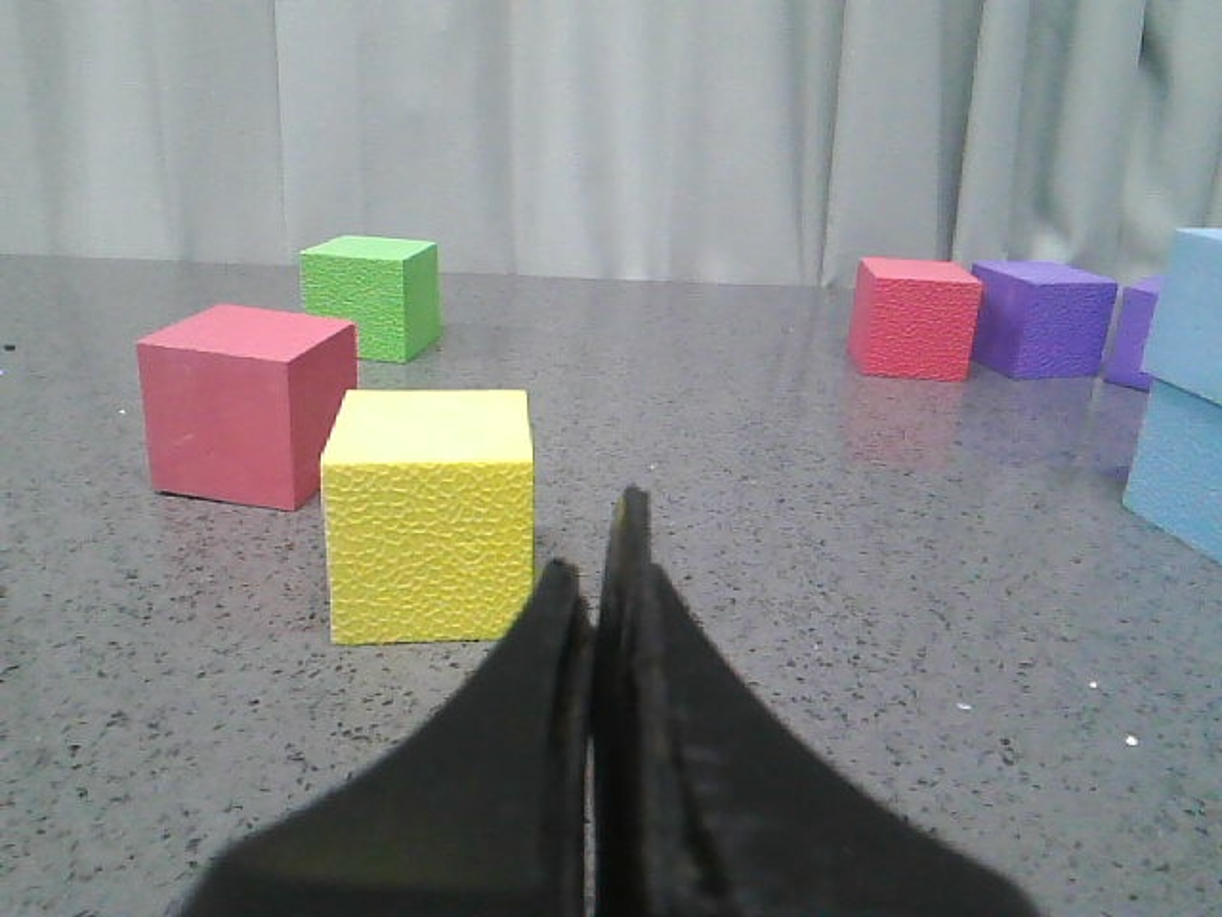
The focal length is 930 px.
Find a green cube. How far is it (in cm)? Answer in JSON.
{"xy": [369, 298], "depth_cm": 53.0}
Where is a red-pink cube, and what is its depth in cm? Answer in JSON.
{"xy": [243, 405], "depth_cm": 34.9}
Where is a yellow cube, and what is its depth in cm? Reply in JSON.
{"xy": [428, 511], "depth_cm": 27.0}
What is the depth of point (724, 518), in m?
0.373
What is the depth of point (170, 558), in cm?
32.5
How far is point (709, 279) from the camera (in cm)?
79.6
